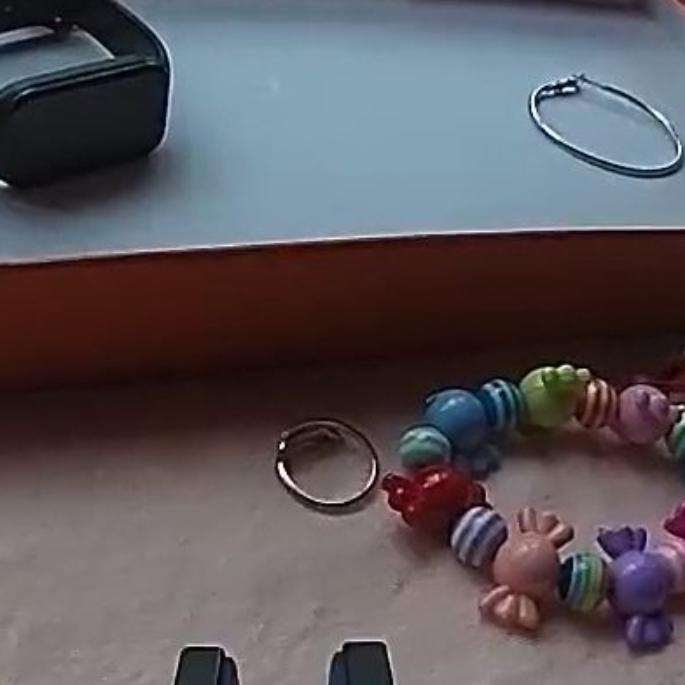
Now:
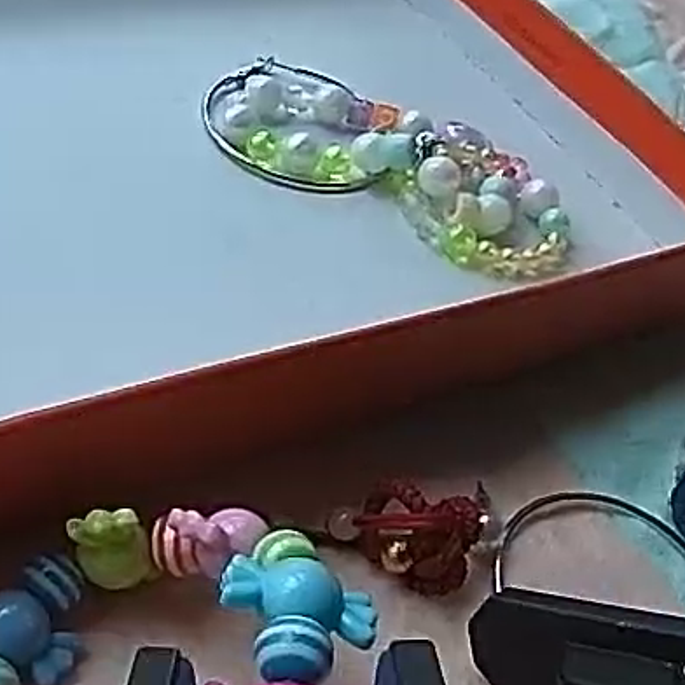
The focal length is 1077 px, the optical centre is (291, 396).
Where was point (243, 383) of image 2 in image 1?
[581, 255]
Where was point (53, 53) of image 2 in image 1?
[405, 50]
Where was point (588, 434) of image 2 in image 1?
out of view
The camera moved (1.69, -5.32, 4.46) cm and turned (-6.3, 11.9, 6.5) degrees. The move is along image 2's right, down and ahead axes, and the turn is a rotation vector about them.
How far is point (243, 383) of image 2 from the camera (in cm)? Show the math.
Match in image 1: (581, 255)
Lens distortion: too large to triangulate
Depth ≈ 16.7 cm
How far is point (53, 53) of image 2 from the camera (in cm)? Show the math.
Match in image 1: (405, 50)
Lens distortion: too large to triangulate
Depth ≈ 26.2 cm
